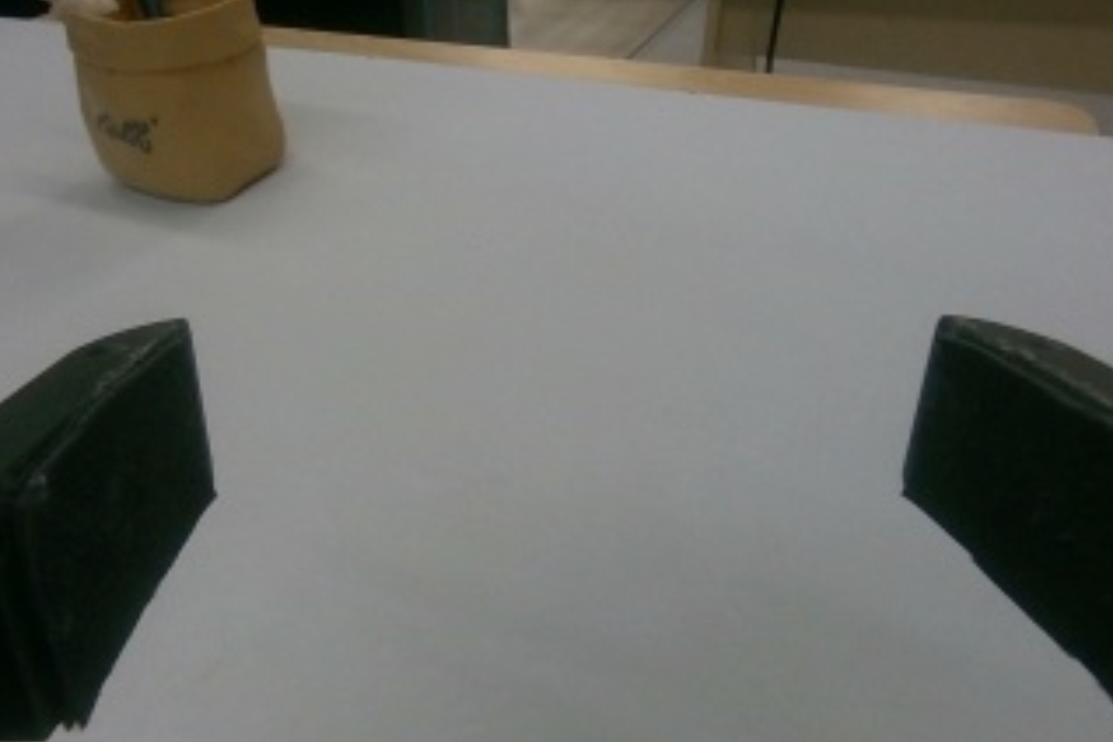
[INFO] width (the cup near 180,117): 8 cm
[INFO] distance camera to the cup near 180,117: 31 cm
